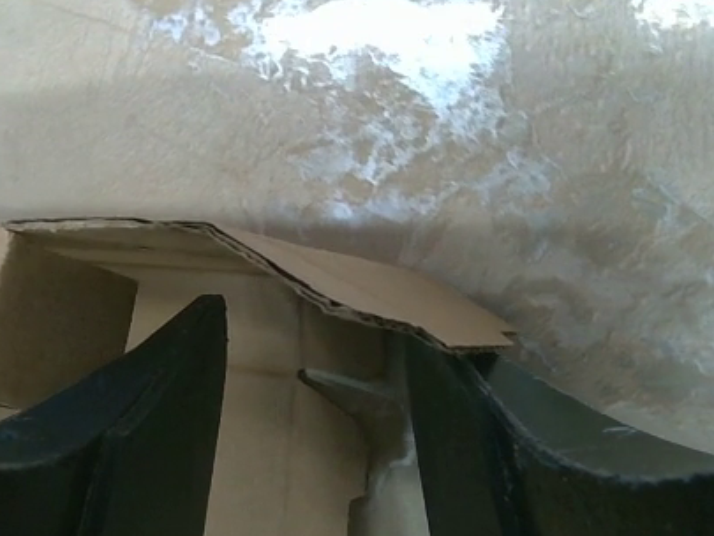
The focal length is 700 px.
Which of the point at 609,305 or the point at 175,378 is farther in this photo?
the point at 609,305

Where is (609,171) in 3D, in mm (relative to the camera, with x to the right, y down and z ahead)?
(47, -18, 131)

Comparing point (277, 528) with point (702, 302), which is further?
point (277, 528)

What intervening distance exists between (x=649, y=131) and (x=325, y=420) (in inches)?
3.73

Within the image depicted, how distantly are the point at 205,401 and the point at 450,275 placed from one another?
0.059 metres

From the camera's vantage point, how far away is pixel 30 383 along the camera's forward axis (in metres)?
0.125

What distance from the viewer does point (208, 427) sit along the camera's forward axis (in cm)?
12.2

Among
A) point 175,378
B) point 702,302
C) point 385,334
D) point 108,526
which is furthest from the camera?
point 385,334

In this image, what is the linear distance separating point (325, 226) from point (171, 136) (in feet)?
0.159

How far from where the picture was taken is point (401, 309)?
12.3 cm

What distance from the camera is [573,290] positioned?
0.454ft

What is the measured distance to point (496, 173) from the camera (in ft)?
0.460

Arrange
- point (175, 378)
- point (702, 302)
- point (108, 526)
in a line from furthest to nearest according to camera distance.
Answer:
point (702, 302) > point (175, 378) > point (108, 526)

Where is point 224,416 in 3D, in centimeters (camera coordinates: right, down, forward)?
(-3.3, 3.7, 17.4)

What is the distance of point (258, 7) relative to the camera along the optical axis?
6.10 inches

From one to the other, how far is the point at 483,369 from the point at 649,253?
0.161ft

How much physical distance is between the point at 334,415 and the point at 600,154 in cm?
8.4

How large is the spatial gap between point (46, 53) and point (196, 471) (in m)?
0.133

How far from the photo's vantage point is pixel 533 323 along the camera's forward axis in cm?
14.3

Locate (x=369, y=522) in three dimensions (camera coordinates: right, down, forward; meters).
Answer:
(0.003, 0.061, 0.171)

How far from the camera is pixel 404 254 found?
15.2 centimetres

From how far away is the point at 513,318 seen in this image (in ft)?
0.475
